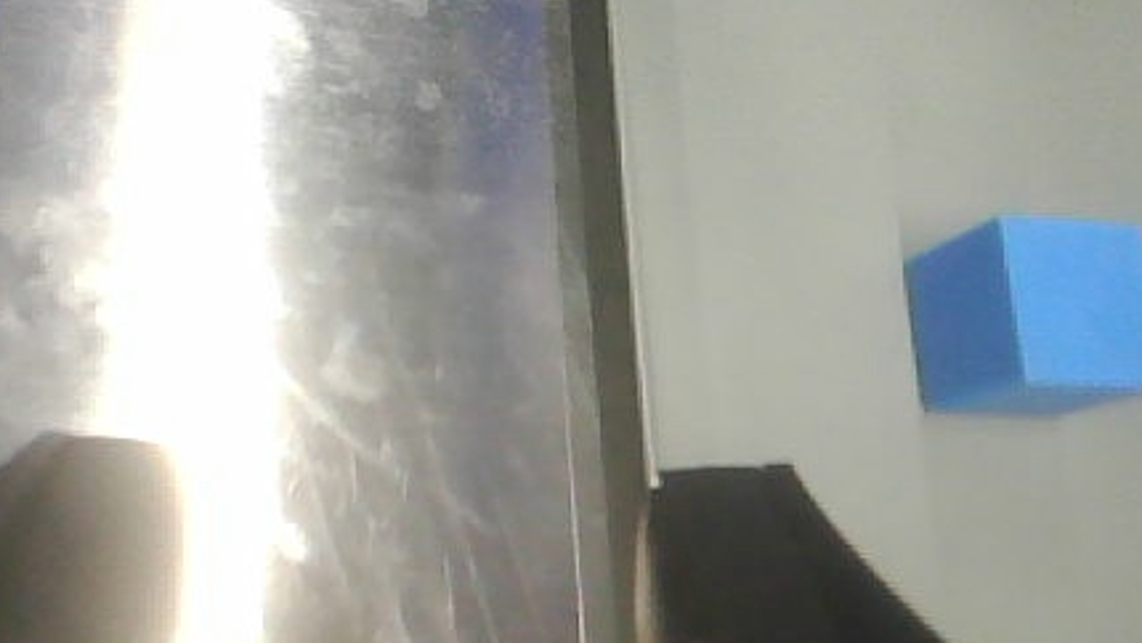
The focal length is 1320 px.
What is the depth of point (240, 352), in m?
0.26
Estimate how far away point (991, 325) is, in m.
0.27
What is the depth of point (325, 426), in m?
0.26
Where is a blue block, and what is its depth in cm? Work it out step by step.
Pixel: (1034, 314)
Opposite edges: (1023, 216), (1051, 413)
Size in the image = √((1051 − 1023)² + (413 − 216)²) = 199 px
Actual size ≈ 4.3 cm
Distance = focal length × actual size ÷ size in the image = 1320 × 4.3 ÷ 199 = 28.5 cm
